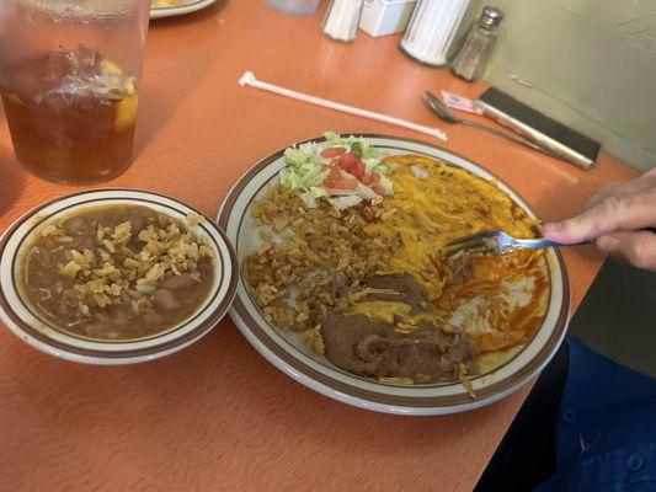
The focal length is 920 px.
What's the distance to the salt shaker at pixel x=478, y=46 from the camera position?
1.009 metres
What's the length of the vector from the white plate at table edge at pixel x=369, y=388 to the shredded lettuce at pixel x=318, y=167?
0.233 metres
Along whichever side is longest, how long is the straw?
0.204 metres
If you measured from the camera, would the melted cheese or the white plate at table edge at pixel x=369, y=388 be closer?
the white plate at table edge
